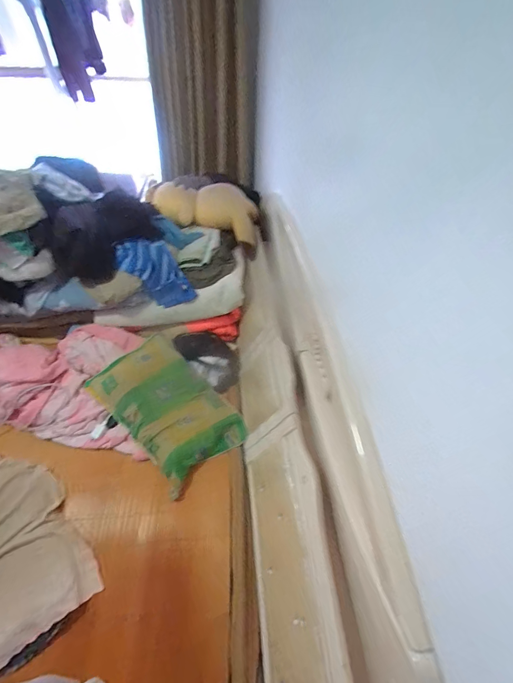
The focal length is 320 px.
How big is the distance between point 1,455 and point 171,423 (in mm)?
641

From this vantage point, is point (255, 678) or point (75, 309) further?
point (75, 309)

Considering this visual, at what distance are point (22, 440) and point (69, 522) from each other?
38.9cm

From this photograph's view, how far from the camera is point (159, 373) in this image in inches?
52.18

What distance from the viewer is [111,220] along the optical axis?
1.414 m

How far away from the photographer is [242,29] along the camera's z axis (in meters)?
1.994

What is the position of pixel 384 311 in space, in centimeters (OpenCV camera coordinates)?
(80.0, -18.6, 198.3)

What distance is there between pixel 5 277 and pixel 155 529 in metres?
1.127

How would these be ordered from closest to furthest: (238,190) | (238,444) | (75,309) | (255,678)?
1. (255,678)
2. (238,444)
3. (75,309)
4. (238,190)

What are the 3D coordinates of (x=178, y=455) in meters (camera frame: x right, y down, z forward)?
(-0.299, 0.438, 1.214)

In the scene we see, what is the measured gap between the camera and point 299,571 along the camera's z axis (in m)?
0.853

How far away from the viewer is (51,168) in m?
1.393

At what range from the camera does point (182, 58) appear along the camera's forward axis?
83.54 inches

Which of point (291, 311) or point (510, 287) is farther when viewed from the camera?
point (291, 311)

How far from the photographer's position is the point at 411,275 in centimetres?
191.4

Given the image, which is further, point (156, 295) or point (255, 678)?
point (156, 295)

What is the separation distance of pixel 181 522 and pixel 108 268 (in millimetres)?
1083

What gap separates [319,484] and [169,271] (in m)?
1.057

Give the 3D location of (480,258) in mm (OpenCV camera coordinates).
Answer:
(1134, -423, 1612)

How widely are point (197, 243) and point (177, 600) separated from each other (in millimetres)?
1372

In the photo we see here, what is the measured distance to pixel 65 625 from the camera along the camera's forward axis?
93.7 centimetres

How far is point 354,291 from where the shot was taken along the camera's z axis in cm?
212.7

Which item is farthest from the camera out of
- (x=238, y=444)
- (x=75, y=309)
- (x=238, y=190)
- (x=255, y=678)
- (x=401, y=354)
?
(x=401, y=354)
